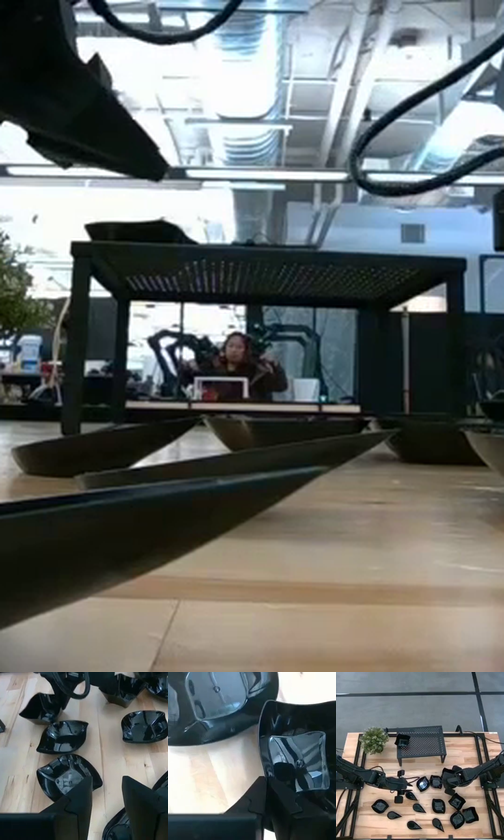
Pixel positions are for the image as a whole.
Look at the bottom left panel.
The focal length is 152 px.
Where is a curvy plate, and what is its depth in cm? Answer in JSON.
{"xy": [68, 776], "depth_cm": 24.9}
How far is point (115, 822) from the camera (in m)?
0.216
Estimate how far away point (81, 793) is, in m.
0.076
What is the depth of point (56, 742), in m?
0.292
